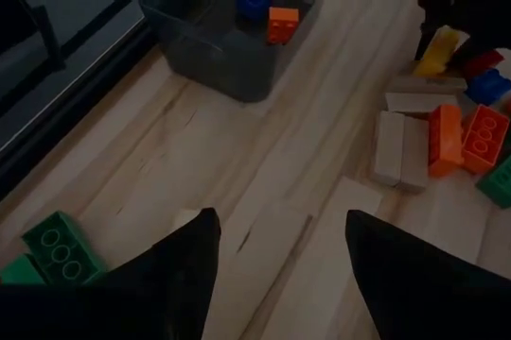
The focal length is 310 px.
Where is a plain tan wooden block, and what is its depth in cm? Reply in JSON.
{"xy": [386, 161], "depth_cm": 28.6}
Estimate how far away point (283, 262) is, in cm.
25.7
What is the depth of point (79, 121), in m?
0.305
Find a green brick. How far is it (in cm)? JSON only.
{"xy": [506, 184], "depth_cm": 27.6}
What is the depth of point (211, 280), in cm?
9.2
